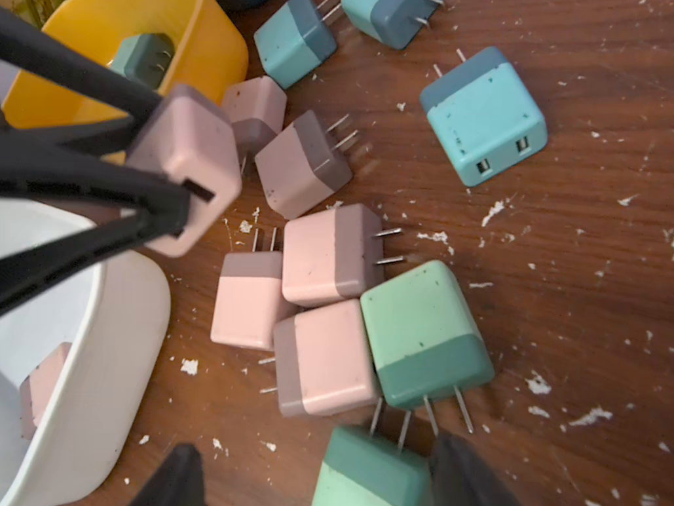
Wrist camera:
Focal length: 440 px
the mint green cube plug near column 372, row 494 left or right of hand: right
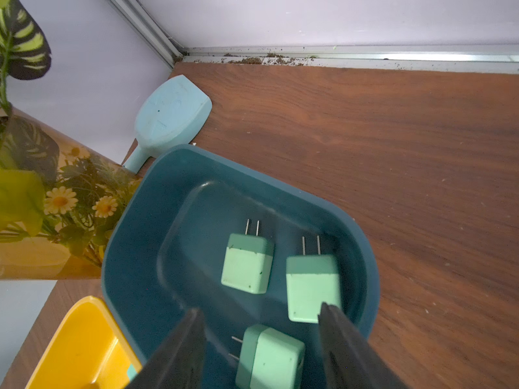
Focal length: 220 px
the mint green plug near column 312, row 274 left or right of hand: right
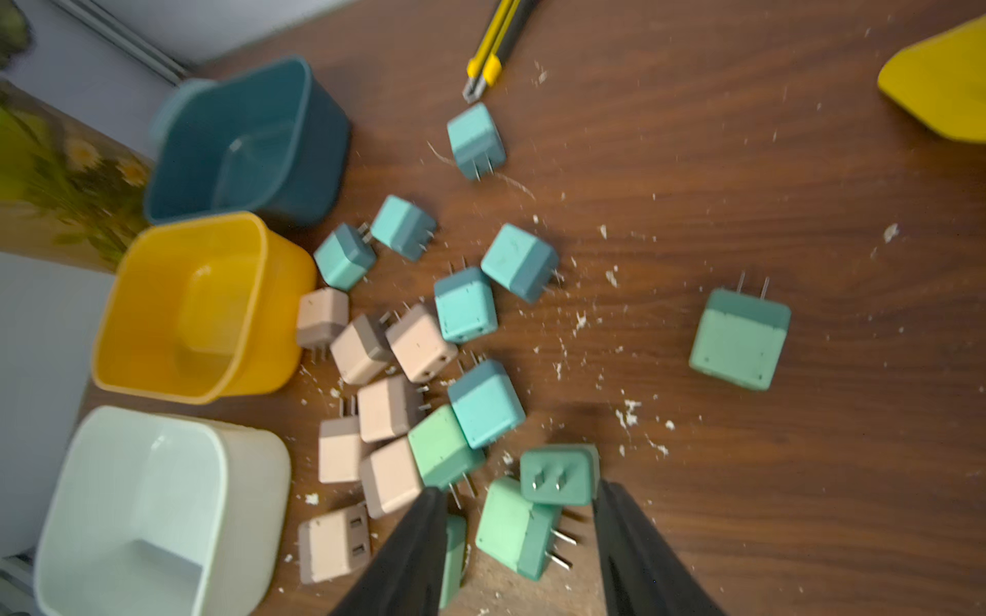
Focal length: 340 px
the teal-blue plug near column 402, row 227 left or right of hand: left
